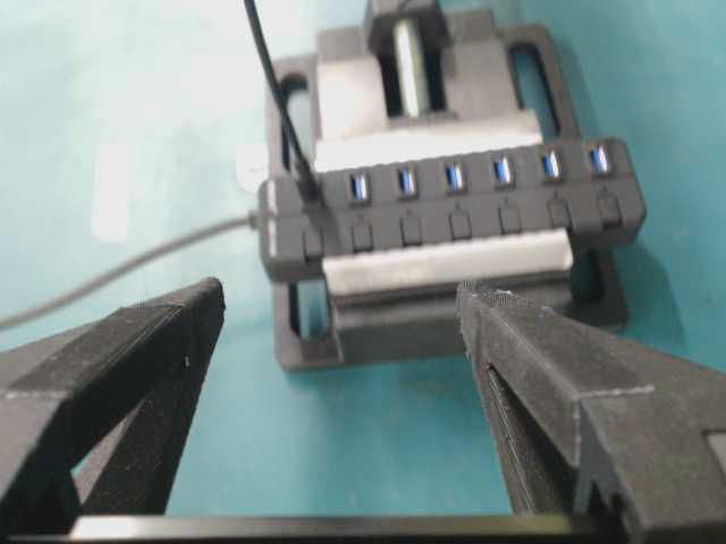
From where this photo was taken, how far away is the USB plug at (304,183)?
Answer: 30.6 cm
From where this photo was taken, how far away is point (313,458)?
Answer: 32.9 cm
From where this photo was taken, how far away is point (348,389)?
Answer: 34.2 cm
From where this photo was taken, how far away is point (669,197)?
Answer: 37.2 cm
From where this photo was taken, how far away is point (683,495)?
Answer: 7.1 cm
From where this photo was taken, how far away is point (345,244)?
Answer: 31.1 cm
